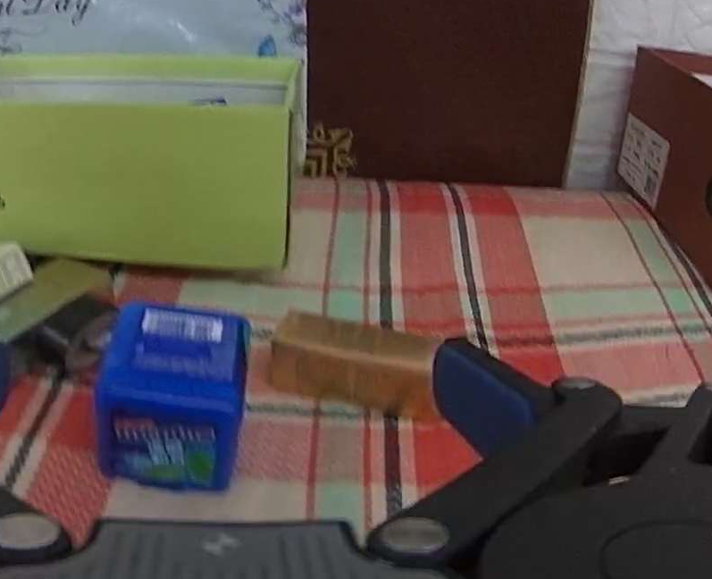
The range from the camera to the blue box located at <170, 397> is 8.9 in.
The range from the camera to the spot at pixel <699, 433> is 3.2 in.
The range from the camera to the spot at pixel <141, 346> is 9.5 in.
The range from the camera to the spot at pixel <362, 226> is 16.5 in.
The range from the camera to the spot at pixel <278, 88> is 17.7 in.
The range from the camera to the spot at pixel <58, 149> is 12.1 in.
